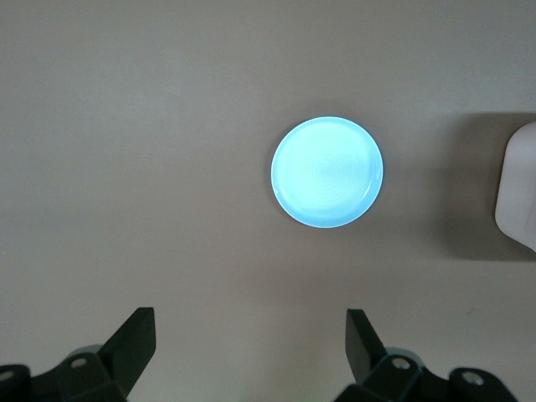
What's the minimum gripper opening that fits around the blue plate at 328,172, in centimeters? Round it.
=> I'd put it at 19 cm.
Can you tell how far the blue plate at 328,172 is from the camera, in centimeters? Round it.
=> The depth is 55 cm.
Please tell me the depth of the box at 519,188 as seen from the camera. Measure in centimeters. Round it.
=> Roughly 48 cm.
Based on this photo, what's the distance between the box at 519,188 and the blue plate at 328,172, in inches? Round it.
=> Around 11 in.
